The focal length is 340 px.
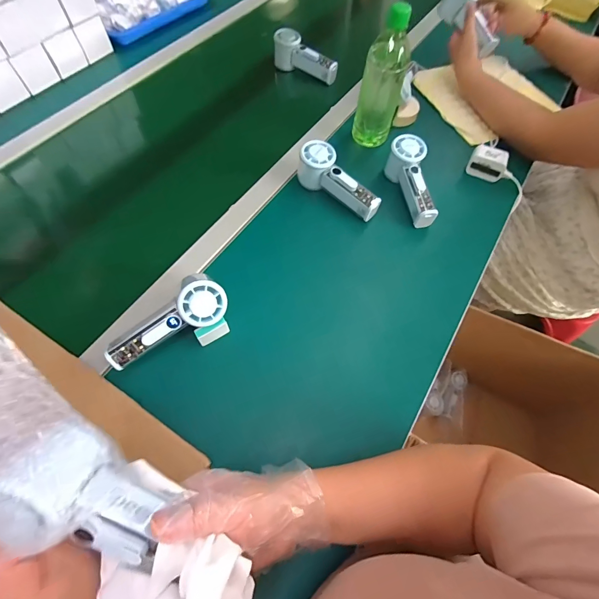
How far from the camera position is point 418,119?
67.2 centimetres

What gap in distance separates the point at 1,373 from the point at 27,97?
0.71 meters

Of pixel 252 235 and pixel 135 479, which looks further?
pixel 252 235

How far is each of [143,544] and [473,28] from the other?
36.24 inches

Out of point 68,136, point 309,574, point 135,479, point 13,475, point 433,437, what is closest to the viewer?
point 13,475

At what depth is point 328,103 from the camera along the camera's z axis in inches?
27.45

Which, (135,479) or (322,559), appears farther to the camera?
(322,559)

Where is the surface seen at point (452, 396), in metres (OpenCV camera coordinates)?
(0.476, 0.303, 1.048)

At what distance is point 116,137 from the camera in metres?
0.88

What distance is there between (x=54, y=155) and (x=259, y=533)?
0.92 m

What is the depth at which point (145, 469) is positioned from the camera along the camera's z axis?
0.851 feet

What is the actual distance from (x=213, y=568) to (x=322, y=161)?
50.4cm

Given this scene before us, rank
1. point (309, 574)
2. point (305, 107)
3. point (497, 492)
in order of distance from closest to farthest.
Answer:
point (497, 492) → point (309, 574) → point (305, 107)

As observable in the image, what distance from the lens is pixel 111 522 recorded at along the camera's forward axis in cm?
22.3

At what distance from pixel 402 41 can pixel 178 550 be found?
2.122 feet

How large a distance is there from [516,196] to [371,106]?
291 millimetres

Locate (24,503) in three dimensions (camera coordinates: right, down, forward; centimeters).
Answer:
(-16.1, 11.9, 19.7)

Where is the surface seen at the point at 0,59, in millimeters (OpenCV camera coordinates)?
(-543, -436, 611)

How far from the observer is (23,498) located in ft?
0.65

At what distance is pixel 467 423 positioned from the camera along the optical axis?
0.99 meters

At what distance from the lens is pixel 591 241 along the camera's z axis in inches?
24.55

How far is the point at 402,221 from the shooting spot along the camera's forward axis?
0.55 meters

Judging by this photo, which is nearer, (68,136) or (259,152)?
(259,152)
